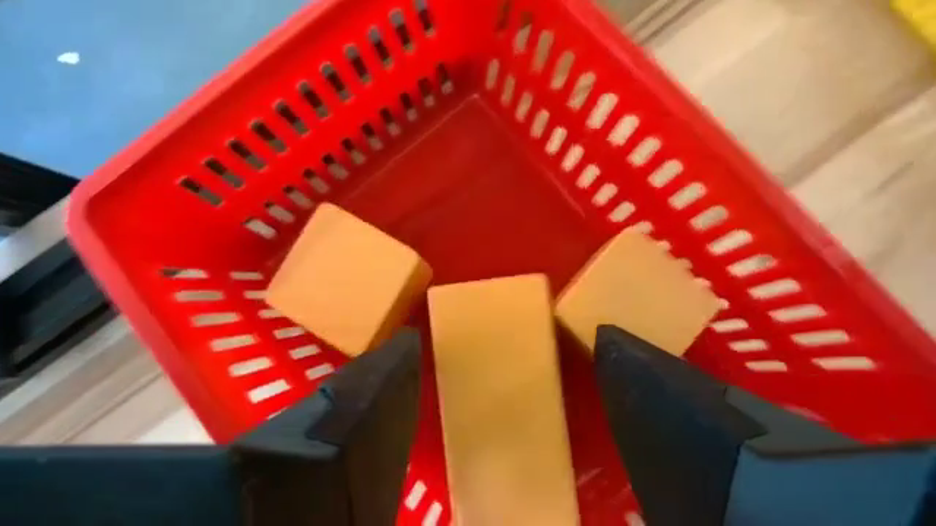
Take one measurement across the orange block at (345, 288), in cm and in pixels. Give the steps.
True size ≈ 3.0 cm
Edge pixels: (316, 335), (381, 233)
Size in the image = √((381 - 316)² + (335 - 233)²) = 121 px
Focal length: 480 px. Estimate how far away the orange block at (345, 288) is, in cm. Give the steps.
Depth = focal length · true size / size in the image = 480 · 3.0 / 121 = 11.9 cm
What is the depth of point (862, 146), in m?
0.148
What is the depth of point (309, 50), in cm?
10.5
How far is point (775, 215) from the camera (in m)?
0.089
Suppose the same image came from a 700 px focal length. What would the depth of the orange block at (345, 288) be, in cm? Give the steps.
Depth = focal length · true size / size in the image = 700 · 3.0 / 121 = 17.4 cm
